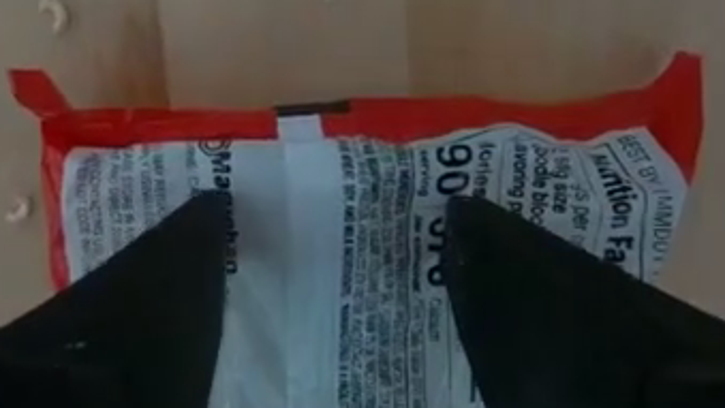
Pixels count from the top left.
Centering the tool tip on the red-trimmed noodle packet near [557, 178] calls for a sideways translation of 3.2 cm right.
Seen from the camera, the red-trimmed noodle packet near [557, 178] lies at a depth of 10.7 cm.
